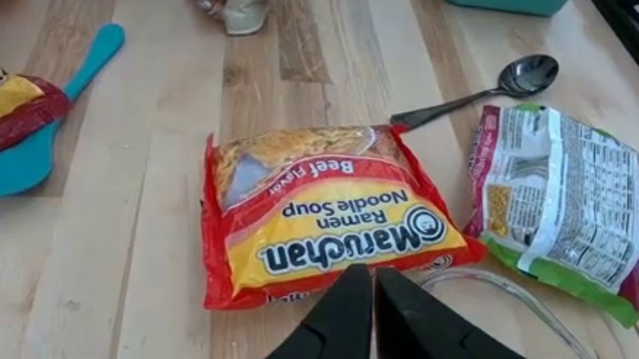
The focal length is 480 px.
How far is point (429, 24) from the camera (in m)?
0.446
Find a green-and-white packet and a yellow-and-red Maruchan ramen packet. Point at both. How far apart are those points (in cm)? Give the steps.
Green-and-white packet: at (563, 203), depth ≈ 27.6 cm
Yellow-and-red Maruchan ramen packet: at (315, 225), depth ≈ 24.0 cm
Difference in the image plane ≈ 14.4 cm
Depth difference = 27.6 − 24.0 = 3.6 cm
Total distance = √(difference in the image plane² + depth difference²) = √(14.4² + 3.6²) = 14.8 cm
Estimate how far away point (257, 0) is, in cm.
39.1
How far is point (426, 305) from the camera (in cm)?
8.2
